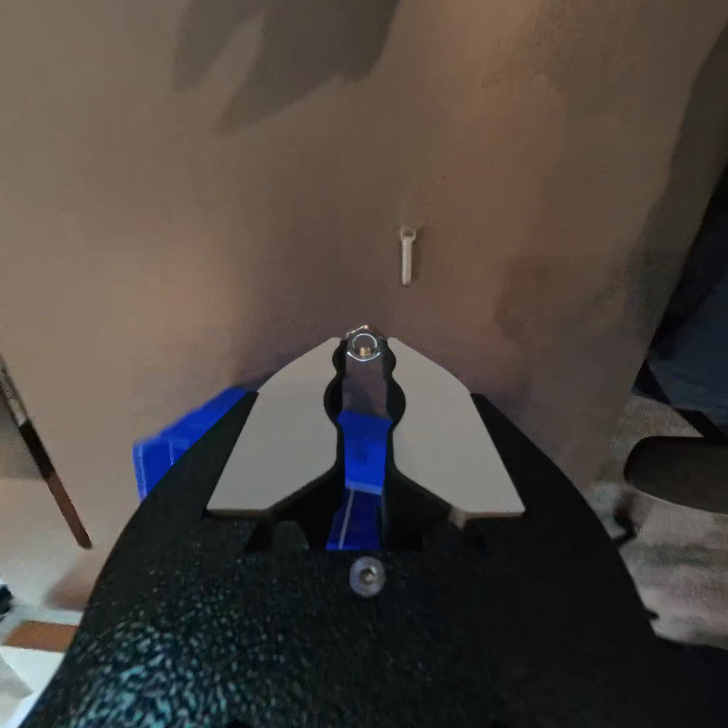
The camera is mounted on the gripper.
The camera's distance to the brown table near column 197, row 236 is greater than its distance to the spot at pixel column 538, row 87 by 5.0 centimetres.
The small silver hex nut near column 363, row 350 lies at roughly 14.3 centimetres from the camera.
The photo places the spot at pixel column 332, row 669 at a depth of 4.1 centimetres.
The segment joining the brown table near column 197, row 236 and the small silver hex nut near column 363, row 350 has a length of 18.5 centimetres.
